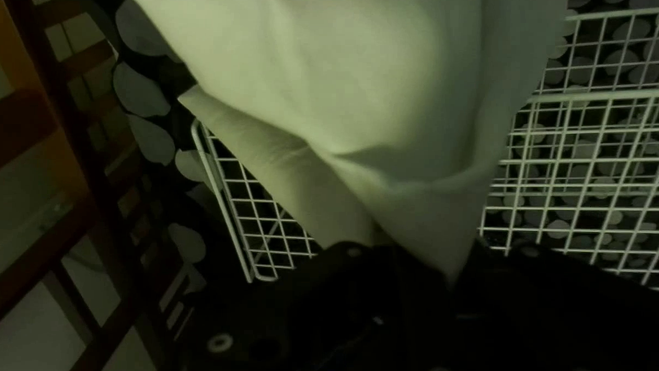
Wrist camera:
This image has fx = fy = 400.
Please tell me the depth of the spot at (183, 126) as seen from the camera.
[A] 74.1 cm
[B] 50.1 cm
A
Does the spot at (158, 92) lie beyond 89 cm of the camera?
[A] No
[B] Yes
A
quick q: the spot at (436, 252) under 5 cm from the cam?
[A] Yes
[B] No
B
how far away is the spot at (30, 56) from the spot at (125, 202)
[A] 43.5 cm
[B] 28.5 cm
A
